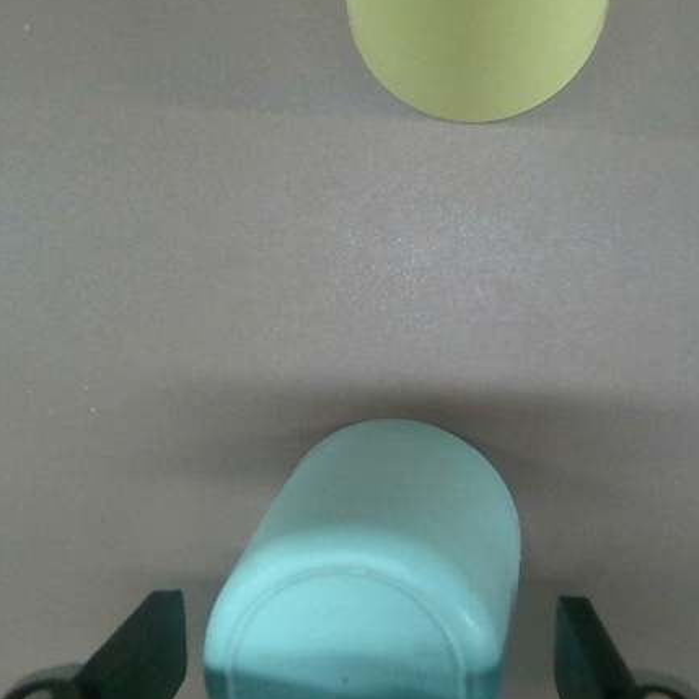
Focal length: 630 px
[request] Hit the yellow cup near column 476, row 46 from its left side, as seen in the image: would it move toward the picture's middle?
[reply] No.
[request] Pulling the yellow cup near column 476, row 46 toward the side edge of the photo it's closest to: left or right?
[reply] Right.
